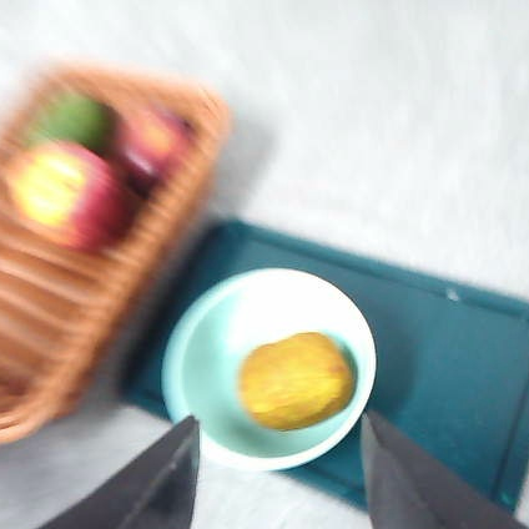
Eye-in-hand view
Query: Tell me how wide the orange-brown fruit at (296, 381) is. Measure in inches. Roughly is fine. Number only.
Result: 3
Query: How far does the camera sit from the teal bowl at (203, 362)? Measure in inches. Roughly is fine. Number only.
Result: 14
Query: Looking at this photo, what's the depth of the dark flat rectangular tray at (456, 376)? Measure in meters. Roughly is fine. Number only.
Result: 0.36
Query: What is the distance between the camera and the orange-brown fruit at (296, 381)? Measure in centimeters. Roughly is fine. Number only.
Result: 33
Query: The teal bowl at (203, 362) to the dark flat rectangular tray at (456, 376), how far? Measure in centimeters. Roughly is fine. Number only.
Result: 16
